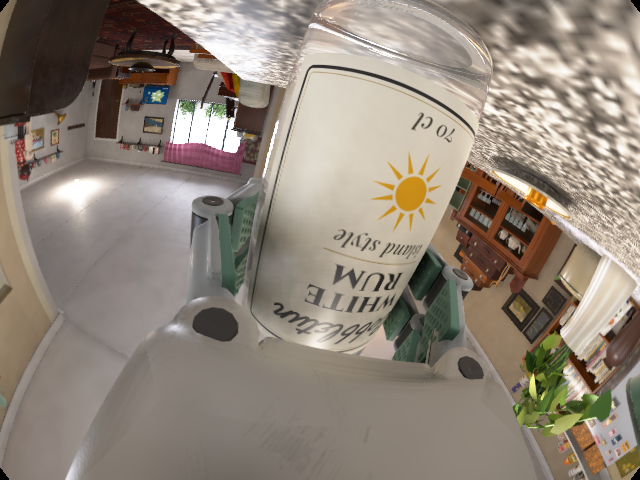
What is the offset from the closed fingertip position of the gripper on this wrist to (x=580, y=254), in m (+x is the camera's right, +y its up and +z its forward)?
(0.866, -0.042, 0.312)

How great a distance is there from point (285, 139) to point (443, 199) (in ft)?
0.189

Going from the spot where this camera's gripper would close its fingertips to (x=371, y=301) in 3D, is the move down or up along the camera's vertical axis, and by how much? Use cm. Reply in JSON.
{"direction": "down", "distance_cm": 1.7}

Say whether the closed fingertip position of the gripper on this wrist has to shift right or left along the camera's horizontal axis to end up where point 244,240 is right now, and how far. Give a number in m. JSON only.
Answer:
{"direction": "left", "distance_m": 0.037}

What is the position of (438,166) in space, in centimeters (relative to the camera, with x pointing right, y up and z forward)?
(3.6, 2.2, 6.4)

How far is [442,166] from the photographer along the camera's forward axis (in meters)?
0.064

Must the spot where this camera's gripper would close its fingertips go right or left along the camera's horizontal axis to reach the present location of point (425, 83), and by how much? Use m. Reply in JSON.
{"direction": "right", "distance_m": 0.024}

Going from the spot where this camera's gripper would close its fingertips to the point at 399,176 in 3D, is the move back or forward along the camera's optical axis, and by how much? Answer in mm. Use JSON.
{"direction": "back", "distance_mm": 66}

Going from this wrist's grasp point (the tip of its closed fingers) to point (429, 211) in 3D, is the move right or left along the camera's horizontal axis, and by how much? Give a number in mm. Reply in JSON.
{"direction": "right", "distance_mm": 31}

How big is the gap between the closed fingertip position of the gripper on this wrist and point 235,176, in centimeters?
572.0

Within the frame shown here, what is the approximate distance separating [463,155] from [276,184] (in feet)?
0.217

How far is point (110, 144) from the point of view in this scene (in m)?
4.137

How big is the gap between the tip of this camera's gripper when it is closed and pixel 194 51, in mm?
2302

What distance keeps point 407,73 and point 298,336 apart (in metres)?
0.101

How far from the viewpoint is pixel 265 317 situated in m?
0.098

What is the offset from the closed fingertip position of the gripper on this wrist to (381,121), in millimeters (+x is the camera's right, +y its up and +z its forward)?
(12, 38, -72)

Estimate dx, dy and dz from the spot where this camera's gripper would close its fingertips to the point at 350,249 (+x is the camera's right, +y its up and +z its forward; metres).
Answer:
(0.005, 0.003, -0.055)

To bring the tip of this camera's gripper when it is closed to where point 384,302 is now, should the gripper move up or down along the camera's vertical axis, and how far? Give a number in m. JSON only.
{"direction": "down", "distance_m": 0.019}

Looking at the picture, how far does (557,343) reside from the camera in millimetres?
448

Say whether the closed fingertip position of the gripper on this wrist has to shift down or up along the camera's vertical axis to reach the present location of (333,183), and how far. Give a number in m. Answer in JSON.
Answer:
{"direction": "up", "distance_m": 0.022}
